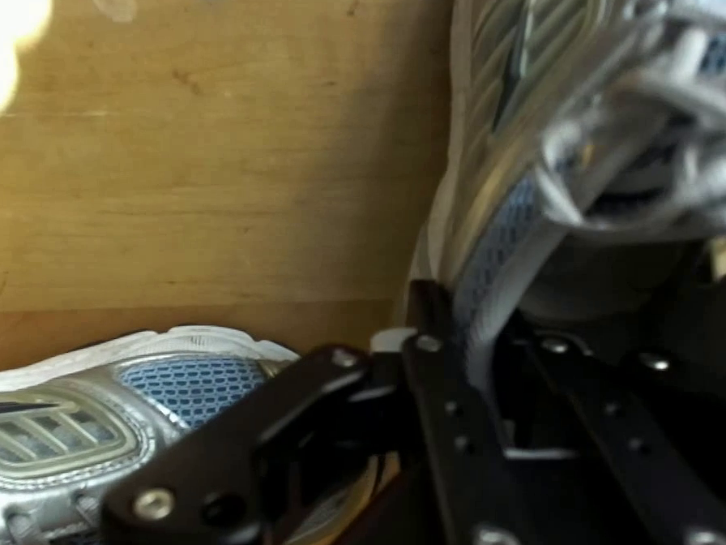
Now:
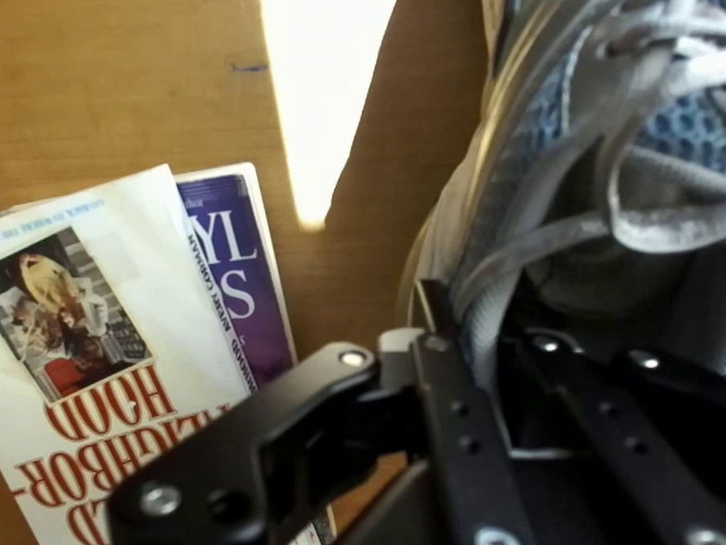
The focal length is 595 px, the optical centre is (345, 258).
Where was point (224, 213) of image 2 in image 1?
out of view
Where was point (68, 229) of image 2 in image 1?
out of view
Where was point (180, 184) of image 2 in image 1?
out of view
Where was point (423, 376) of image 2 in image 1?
on the gripper
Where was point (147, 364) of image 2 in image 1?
out of view
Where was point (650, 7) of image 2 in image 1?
out of view
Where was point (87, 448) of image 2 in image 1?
out of view
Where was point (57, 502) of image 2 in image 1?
out of view
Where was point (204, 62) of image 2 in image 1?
out of view
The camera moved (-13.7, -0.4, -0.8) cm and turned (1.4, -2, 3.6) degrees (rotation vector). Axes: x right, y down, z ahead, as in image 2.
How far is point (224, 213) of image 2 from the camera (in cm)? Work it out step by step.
Match in image 1: out of view, so can't triangulate
Depth by eye ≈ 22.4 cm
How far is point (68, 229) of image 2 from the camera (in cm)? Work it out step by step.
Match in image 1: out of view, so can't triangulate
Depth by eye ≈ 21.1 cm
